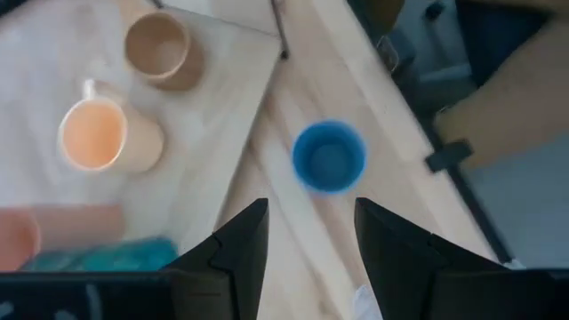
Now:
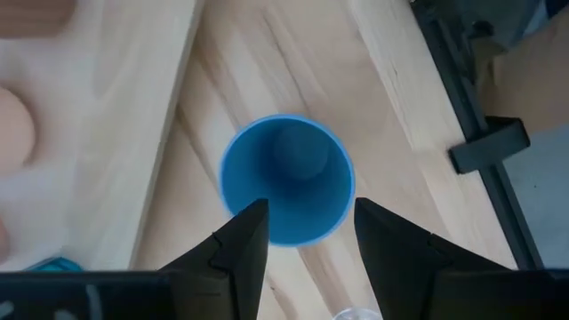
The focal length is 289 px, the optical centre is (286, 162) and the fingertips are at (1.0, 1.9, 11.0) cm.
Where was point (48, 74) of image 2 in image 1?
[178, 113]
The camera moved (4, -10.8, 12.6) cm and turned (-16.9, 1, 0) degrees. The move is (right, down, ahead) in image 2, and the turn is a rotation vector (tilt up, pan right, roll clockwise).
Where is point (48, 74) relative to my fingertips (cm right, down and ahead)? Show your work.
Same point in image 1: (178, 113)
Lens distortion: small
Corrected for the turn = (178, 113) rotated by (16.9, -1, 0) degrees = (161, 17)
Disparity in x = 161 - 48 = 113 px
Pixels from centre = 161 - 286 = -125 px
Depth = (focal length * move right - pixels from centre * move ahead) / disparity = (289 * 4 - (-125) * 12.6) / 113 = (1156 - (-1575)) / 113 = 2731 / 113 = 24.2 cm
Right of the camera: about -20.3 cm
Down from the camera: about -7.5 cm
Offset = (right, down, depth) - fingertips = (-20.3, -7.5, 24.2) - (1.0, 1.9, 11.0) = (-21.3, -9.4, 13.2) cm
If I closed now, would that point be between the fingertips? no
